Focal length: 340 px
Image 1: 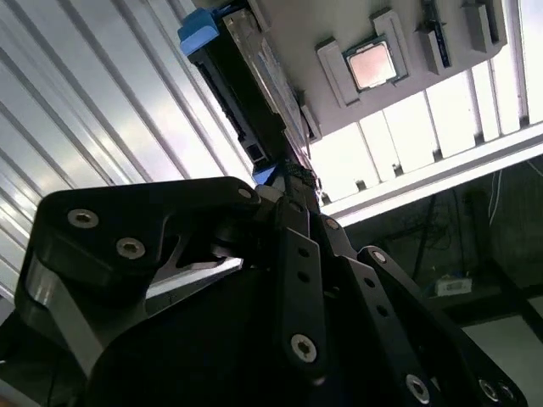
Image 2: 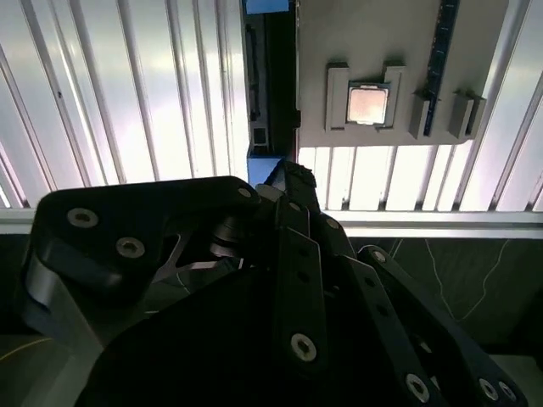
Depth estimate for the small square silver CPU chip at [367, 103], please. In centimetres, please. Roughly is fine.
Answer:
approximately 29 cm
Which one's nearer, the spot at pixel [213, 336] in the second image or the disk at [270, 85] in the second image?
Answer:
the spot at pixel [213, 336] in the second image
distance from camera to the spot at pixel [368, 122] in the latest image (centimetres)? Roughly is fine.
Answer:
approximately 30 cm
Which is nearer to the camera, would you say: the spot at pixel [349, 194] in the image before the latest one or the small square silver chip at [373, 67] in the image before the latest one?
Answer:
the small square silver chip at [373, 67] in the image before the latest one
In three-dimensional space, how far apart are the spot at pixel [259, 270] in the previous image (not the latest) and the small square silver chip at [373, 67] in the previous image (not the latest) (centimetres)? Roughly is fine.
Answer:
approximately 24 cm
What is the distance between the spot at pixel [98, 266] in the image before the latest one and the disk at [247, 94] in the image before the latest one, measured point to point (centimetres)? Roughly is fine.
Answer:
approximately 11 cm
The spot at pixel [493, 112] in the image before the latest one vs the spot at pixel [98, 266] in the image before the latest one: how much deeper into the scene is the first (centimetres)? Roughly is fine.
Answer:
approximately 24 cm
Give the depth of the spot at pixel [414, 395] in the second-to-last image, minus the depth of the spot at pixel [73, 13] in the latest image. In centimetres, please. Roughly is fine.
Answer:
-21 cm
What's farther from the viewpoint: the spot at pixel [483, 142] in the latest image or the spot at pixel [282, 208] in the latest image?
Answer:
the spot at pixel [483, 142] in the latest image
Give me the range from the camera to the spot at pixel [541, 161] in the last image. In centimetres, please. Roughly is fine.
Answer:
approximately 33 cm
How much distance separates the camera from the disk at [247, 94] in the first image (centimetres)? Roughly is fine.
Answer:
approximately 15 cm
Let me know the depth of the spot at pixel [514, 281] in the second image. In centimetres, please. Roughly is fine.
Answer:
approximately 149 cm
